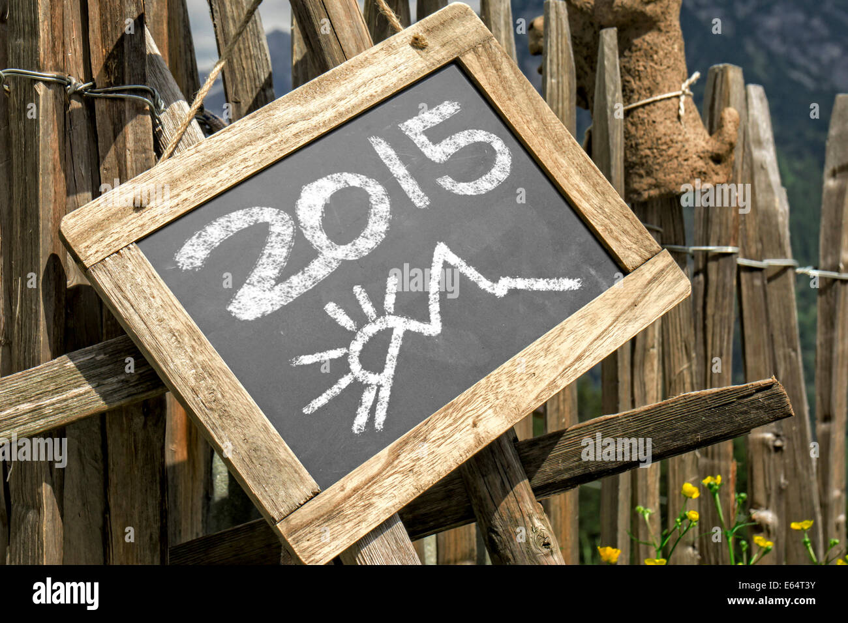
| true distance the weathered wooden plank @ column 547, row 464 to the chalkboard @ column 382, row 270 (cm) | 22.5 |
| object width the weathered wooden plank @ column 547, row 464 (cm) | 4.8 |
